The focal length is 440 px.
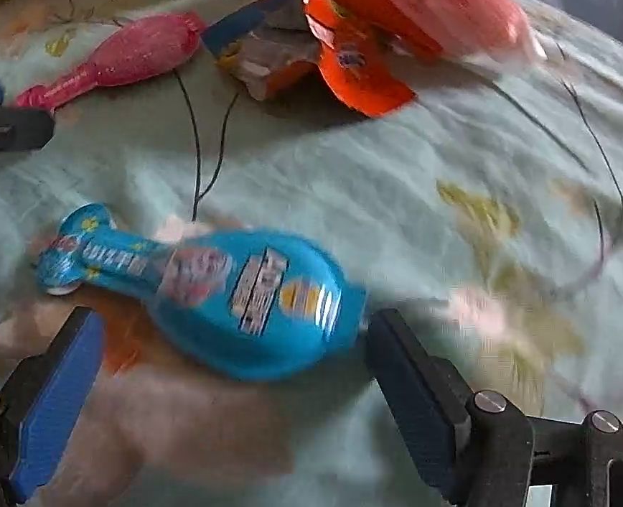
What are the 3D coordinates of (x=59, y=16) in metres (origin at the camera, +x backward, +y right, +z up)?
(-0.232, -0.167, 0.159)

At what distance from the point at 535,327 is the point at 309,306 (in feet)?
0.239

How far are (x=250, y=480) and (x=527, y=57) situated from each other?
190 mm

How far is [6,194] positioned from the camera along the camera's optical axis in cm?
15.3

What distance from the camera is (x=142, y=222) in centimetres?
14.6

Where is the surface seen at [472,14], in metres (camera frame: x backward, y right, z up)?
(-0.150, 0.069, 0.091)

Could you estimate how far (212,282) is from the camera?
0.118 metres

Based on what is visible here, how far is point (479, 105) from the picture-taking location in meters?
0.173

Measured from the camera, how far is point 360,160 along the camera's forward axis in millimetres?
160

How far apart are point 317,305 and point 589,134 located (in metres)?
0.147

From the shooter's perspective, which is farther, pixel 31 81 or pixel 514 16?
pixel 31 81

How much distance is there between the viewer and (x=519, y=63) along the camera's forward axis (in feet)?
0.552

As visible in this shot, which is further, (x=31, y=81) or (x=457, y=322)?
(x=31, y=81)

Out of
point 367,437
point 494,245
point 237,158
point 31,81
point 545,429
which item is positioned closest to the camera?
point 545,429

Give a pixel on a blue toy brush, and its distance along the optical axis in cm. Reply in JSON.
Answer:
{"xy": [230, 294], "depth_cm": 11.6}

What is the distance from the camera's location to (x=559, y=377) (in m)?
0.117

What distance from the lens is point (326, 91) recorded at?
0.180m

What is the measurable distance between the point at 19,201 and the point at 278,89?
4.60 inches
